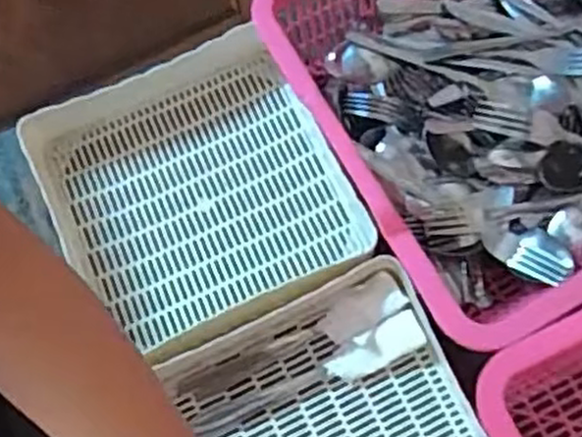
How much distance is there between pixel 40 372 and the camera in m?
0.35

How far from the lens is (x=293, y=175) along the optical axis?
0.61 metres

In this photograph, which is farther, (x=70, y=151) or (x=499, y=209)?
(x=70, y=151)

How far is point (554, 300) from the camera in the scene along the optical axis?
1.525 feet

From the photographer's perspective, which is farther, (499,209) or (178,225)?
(178,225)

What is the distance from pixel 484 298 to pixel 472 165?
0.327ft

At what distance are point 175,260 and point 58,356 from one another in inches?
10.15

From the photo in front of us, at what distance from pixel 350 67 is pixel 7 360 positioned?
36.1 cm

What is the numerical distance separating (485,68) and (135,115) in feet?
0.95

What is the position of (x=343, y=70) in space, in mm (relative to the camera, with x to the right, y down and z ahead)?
(43, -121, 603)

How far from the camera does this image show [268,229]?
60.4 cm

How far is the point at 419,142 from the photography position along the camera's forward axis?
1.853ft

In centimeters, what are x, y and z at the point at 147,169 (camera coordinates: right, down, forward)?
(-11.7, -4.2, 62.3)

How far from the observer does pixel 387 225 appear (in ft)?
1.60

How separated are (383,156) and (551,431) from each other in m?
0.23

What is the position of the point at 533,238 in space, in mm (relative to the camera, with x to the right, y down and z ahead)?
(171, 13, 523)

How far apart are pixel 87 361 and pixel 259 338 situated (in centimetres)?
22.9

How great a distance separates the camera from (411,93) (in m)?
0.57

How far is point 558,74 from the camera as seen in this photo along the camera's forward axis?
1.824ft

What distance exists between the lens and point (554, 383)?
54.3 centimetres
